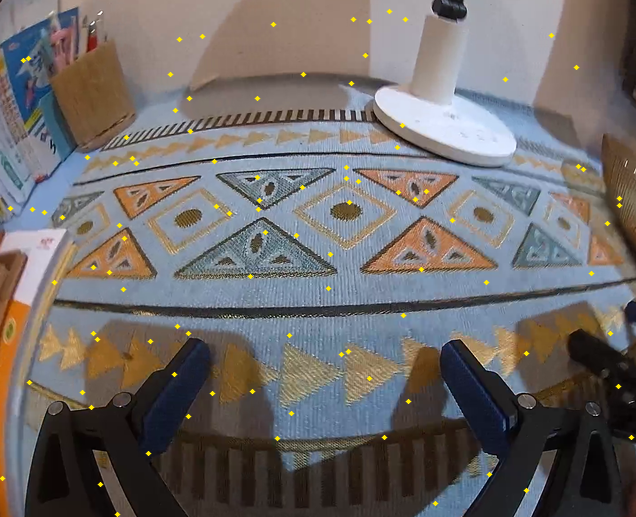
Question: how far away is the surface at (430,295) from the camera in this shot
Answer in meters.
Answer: approximately 0.132 meters

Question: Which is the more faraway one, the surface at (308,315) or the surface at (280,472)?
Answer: the surface at (308,315)

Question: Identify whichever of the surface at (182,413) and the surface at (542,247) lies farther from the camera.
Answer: the surface at (542,247)

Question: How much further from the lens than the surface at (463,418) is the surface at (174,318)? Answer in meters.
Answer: approximately 0.027 meters

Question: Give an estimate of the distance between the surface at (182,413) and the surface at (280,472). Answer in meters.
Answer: approximately 0.044 meters

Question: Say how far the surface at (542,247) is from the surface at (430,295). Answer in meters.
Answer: approximately 0.112 meters

